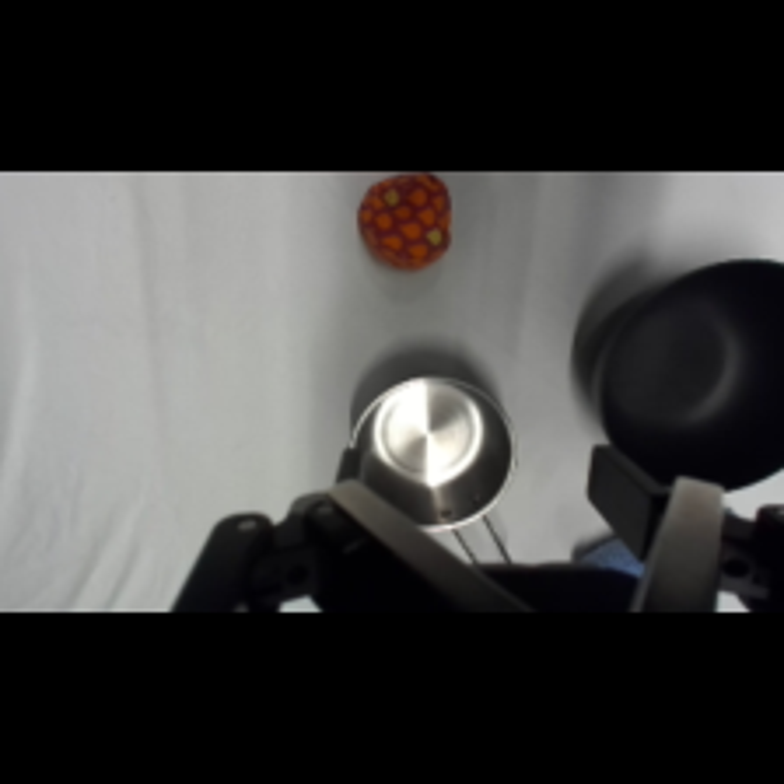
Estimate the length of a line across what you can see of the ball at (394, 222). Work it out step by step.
Physical size ≈ 6.3 cm
Endpoints: (358, 222), (449, 222)
Size in the image = 449 − 358 = 91 px
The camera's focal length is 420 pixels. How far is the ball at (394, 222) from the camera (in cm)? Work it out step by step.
Depth = focal length × physical size / size in the image = 420 × 6.3 / 91 = 29.1 cm
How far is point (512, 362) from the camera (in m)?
0.362
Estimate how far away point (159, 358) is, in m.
0.363
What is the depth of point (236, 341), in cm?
35.8
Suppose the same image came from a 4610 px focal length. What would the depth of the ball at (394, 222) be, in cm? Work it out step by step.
Depth = focal length × physical size / size in the image = 4610 × 6.3 / 91 = 319.2 cm
